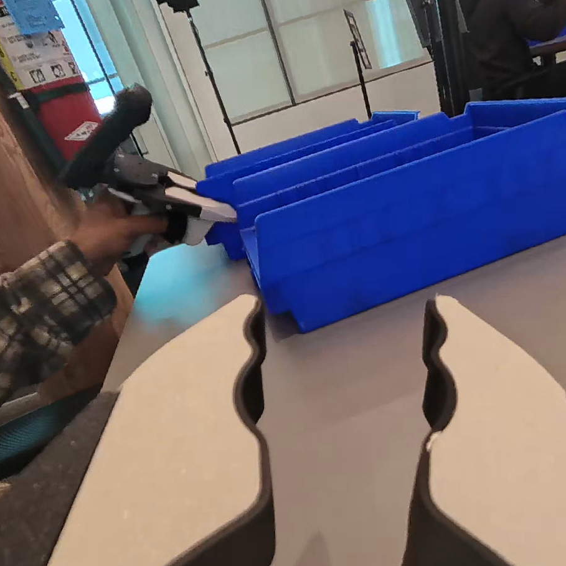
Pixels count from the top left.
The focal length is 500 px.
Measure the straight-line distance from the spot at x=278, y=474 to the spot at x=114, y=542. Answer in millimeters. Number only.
203
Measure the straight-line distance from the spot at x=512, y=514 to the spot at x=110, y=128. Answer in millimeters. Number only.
547
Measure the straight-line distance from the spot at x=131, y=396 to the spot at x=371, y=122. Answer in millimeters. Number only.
730
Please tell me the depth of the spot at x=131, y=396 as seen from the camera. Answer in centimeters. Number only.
9.3
